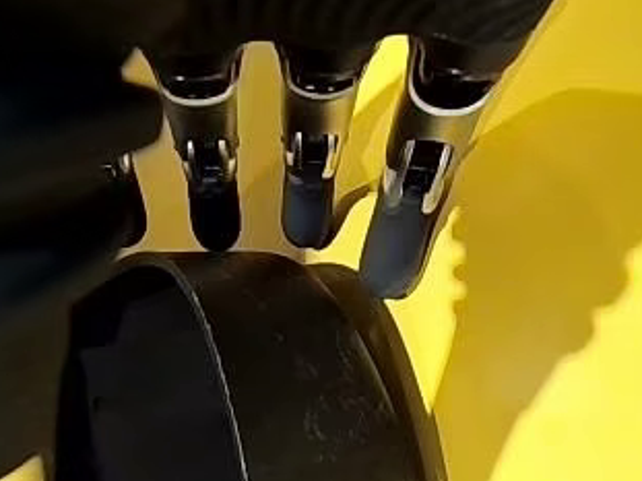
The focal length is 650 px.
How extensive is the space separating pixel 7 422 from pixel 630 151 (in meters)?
0.141

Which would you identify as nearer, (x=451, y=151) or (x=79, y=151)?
(x=79, y=151)

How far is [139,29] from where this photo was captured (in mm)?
59

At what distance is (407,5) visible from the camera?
8.6cm

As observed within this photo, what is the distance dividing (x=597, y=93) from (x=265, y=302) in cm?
9.6

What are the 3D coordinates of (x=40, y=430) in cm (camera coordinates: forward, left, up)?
(6.6, 3.0, -2.0)

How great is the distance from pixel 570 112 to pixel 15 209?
5.66 inches

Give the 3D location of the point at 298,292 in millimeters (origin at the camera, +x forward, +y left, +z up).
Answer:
(191, 7, -15)

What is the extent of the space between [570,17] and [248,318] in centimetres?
10.6

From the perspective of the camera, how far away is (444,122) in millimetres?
128

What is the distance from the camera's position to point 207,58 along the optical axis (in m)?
0.129

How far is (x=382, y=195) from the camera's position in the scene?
0.493ft

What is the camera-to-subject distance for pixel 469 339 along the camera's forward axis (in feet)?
0.621

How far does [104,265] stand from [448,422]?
0.505ft

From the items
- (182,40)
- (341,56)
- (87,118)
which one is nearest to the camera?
(87,118)

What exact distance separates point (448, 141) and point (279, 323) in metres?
0.074

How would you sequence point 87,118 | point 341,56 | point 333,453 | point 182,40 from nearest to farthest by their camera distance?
point 87,118 < point 182,40 < point 341,56 < point 333,453

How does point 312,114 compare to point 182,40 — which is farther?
point 312,114

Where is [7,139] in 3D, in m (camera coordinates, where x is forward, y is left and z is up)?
(0.049, 0.023, 0.007)

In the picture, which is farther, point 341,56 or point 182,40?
point 341,56

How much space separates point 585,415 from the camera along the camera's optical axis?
0.528ft

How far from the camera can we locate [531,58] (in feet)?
0.571

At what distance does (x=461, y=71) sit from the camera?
0.116 m
